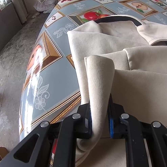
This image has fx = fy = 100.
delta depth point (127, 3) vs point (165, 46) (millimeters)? Point (127, 3) is 124 mm farther back.
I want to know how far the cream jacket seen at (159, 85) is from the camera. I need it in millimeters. Maybe 125 mm.
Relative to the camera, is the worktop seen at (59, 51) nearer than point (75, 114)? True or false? false
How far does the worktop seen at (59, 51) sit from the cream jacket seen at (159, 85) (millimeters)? My estimate is 187 mm.
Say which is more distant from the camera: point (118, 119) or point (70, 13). Probably point (70, 13).
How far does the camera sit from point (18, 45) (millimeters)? I'd say 900 mm.
